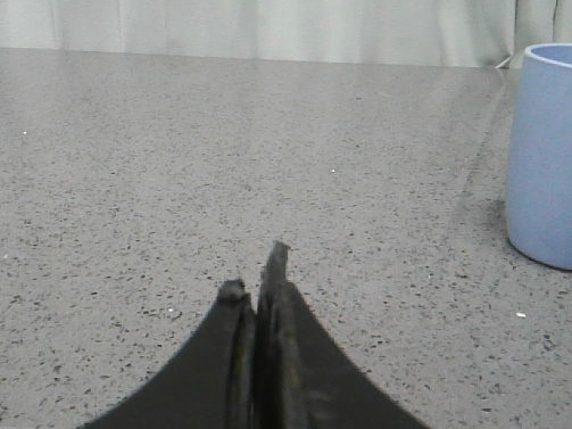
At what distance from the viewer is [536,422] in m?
0.206

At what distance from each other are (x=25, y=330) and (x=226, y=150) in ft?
0.768

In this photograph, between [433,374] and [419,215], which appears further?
[419,215]

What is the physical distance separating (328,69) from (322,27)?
0.228ft

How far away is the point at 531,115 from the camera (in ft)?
0.917

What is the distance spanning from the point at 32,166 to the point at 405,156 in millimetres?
280

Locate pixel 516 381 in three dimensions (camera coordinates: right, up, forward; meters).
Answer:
(0.089, -0.065, 0.224)

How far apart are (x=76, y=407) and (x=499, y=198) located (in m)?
0.293

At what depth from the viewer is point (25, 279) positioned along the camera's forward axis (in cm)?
26.7

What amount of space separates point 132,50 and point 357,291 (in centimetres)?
60.1

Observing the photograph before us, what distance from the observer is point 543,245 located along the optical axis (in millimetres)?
300

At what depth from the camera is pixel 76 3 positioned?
0.726 meters

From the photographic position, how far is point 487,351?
0.239 m

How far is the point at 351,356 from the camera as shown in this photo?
23.1cm

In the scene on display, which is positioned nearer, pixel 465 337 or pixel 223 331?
pixel 223 331

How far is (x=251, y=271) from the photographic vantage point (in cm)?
28.4

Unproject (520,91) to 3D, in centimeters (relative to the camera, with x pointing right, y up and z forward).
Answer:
(11.9, 6.3, 29.0)

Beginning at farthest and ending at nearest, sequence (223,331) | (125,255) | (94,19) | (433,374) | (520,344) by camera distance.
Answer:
(94,19) > (125,255) > (520,344) > (433,374) > (223,331)

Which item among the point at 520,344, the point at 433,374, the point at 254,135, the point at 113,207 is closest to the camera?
the point at 433,374

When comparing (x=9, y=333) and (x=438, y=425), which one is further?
(x=9, y=333)

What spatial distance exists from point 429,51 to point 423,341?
0.603 m

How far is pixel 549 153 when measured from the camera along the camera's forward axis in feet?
0.905

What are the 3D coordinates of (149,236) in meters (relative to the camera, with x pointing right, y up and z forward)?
(-0.076, -0.012, 0.310)
